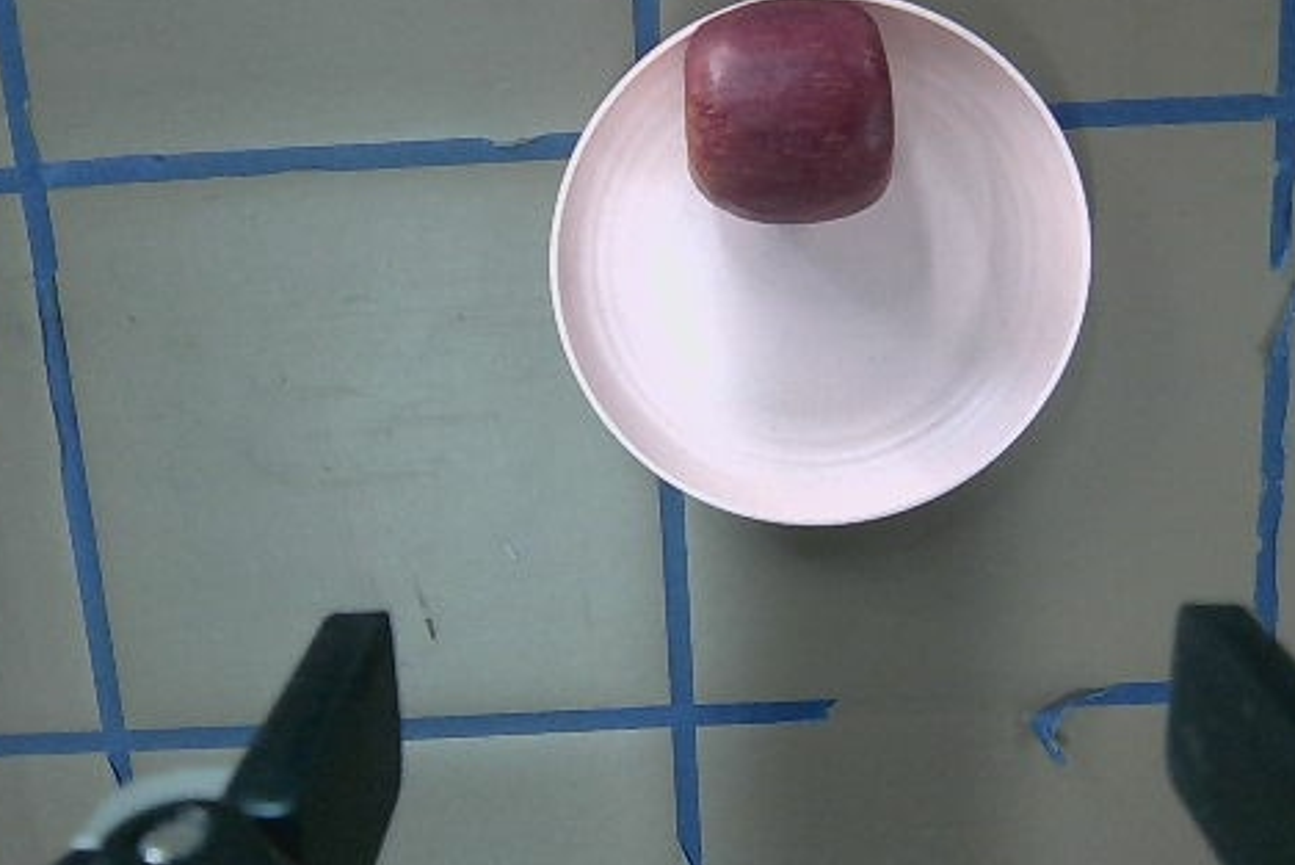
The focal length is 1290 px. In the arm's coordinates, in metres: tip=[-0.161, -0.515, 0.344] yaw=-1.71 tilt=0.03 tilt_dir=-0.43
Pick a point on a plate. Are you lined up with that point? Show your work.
Plate: at (810, 374)
Where the gripper would land: (730, 275)
Offset right in the picture ≈ 0.030 m
Offset up in the picture ≈ -0.039 m
Picture right, in the arm's axes = (cos(yaw), sin(yaw)) = (cos(-1.71), sin(-1.71)) = (-0.139, -0.990)
Picture up, in the arm's axes = (-sin(yaw), cos(yaw)) = (0.990, -0.139)
Move = offset right * picture right + offset up * picture up = 0.030 * (-0.139, -0.990) + (-0.039) * (0.990, -0.139) = (-0.043, -0.024) m
Goal = tip + move = (-0.161, -0.515) + (-0.043, -0.024) = (-0.204, -0.539) m
Distance to move = sqrt((-0.043)^2 + (-0.024)^2) = 0.049 m
Lined up (within 0.02 m)? 0.049 >= 0.02, so no
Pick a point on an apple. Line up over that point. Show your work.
Apple: at (785, 73)
Where the gripper would land: (730, 275)
Offset right in the picture ≈ 0.016 m
Offset up in the picture ≈ 0.074 m
Picture right, in the arm's axes = (cos(yaw), sin(yaw)) = (cos(-1.71), sin(-1.71)) = (-0.139, -0.990)
Picture up, in the arm's axes = (-sin(yaw), cos(yaw)) = (0.990, -0.139)
Move = offset right * picture right + offset up * picture up = 0.016 * (-0.139, -0.990) + 0.074 * (0.990, -0.139) = (0.071, -0.026) m
Goal = tip + move = (-0.161, -0.515) + (0.071, -0.026) = (-0.090, -0.541) m
Distance to move = sqrt(0.071^2 + (-0.026)^2) = 0.076 m
Lined up before the move (within 0.02 m)? 0.076 >= 0.02, so no
